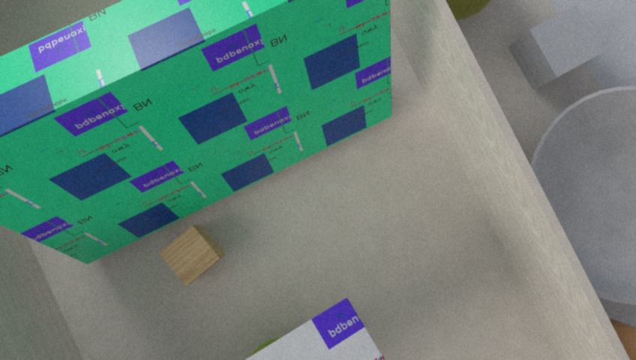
Question: Depth order question: does the surface at <631, 326> come after the surface at <103, 172> going away from the camera?
Answer: yes

Question: What's the distance from my viewpoint to the cube at <192, 253>?
Answer: 17.4 in

Question: Give me the depth of the surface at <502, 332>.
Answer: 18.9 in

Question: Distance of the surface at <11, 126> from the lens?
Answer: 11.3 in

Question: How far from the camera would you say the surface at <394, 79> is?
Answer: 19.4 in

